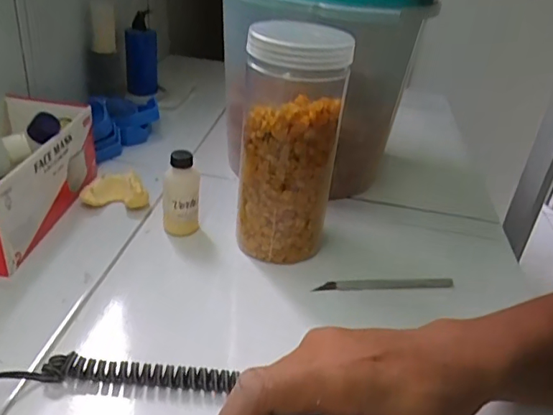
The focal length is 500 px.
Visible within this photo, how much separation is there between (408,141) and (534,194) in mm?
537

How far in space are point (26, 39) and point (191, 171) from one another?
0.29m

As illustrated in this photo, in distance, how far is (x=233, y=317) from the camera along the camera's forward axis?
1.721ft

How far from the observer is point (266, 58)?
1.299 feet

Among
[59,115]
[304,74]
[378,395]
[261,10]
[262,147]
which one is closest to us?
[378,395]

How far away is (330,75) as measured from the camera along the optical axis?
1.321 ft

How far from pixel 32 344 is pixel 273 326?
236 millimetres

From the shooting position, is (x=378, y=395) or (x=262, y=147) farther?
(x=262, y=147)

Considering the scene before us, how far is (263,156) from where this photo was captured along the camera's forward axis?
43.5 cm

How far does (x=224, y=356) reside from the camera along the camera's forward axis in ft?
1.77

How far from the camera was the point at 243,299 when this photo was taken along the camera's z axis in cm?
51.3

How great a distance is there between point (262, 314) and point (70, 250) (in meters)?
0.21

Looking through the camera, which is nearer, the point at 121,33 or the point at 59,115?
the point at 59,115

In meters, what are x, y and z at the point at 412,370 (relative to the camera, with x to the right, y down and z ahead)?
(0.067, 0.080, 0.247)

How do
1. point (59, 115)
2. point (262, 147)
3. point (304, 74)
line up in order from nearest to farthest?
1. point (304, 74)
2. point (262, 147)
3. point (59, 115)

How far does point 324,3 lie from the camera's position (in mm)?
465

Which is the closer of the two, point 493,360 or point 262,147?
point 493,360

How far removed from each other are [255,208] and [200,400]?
0.591ft

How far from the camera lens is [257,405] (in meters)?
0.22

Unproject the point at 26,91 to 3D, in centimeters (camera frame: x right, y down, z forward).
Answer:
(-30.8, -14.3, 62.0)

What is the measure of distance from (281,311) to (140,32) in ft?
1.77

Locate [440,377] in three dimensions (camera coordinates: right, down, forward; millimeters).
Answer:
(84, 86, 256)

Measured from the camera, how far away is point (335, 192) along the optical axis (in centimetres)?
62.1
